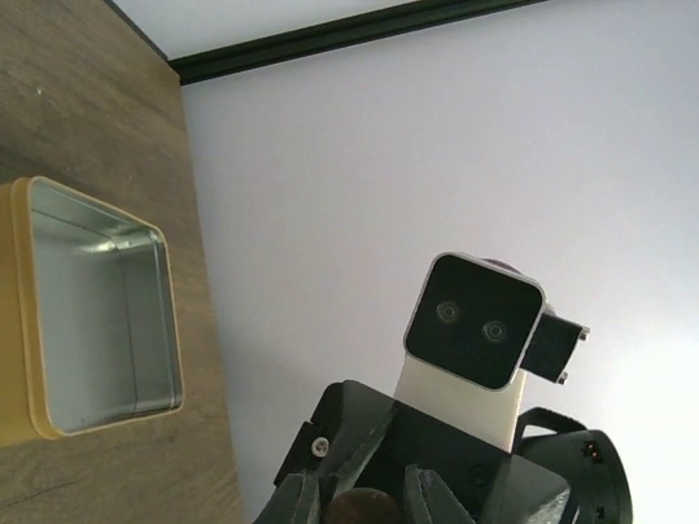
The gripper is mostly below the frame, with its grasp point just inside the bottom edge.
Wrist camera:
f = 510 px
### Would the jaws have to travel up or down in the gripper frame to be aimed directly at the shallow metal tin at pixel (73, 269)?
down

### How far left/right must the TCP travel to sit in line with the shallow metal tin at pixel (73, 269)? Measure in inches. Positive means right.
-10

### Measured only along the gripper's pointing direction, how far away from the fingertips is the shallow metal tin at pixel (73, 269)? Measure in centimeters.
36

